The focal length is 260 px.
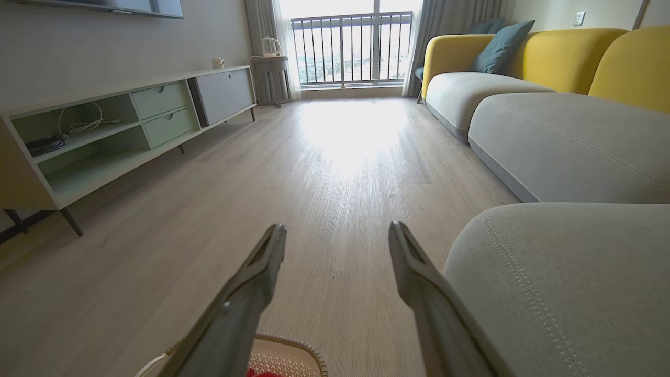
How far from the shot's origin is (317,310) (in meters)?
0.68

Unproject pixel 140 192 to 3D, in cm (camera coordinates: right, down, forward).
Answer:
(-102.6, 2.7, 135.8)

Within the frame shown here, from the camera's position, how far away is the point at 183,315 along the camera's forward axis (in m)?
0.69

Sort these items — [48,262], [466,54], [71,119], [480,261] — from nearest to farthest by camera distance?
[480,261] → [48,262] → [71,119] → [466,54]

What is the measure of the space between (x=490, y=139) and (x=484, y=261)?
3.410ft

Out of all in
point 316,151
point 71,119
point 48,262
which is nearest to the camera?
point 48,262

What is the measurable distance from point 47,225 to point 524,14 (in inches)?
151.85

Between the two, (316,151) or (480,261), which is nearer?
(480,261)

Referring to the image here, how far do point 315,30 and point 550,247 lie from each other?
12.483 ft

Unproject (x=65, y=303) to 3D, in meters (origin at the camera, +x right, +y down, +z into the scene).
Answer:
(-0.806, 0.350, 0.740)

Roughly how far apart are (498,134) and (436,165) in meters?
0.34

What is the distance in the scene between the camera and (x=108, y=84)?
1.49m

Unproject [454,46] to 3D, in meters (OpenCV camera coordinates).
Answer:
(1.108, -1.302, 2.364)

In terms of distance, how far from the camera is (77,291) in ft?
2.56

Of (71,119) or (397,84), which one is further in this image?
(397,84)

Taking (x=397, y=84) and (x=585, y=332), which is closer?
(x=585, y=332)

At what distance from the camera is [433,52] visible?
245.3 centimetres

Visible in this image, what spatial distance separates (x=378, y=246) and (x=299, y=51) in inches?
135.15

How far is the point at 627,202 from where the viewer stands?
56.3cm

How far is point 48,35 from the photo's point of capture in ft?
3.90

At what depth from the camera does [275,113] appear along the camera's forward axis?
9.472ft

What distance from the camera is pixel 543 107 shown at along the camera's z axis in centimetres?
102.0

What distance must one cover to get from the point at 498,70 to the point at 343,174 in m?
1.61
